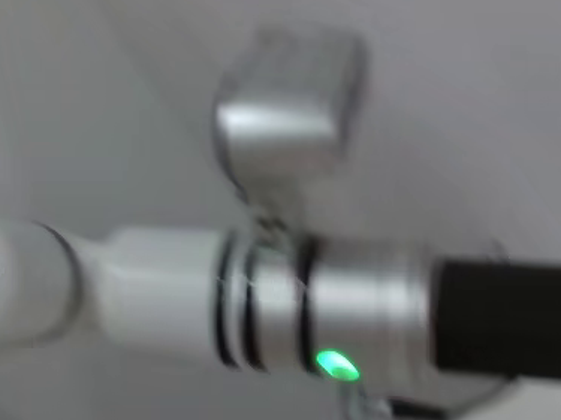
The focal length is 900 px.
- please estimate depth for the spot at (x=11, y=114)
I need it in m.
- 1.198 m
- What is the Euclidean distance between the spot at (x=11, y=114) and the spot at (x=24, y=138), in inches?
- 1.4 in
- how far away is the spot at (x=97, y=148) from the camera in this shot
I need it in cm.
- 120.7 cm
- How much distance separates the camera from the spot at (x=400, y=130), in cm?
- 93.5 cm
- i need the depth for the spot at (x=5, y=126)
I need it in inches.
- 47.5 in
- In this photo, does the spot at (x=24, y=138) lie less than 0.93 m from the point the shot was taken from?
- No
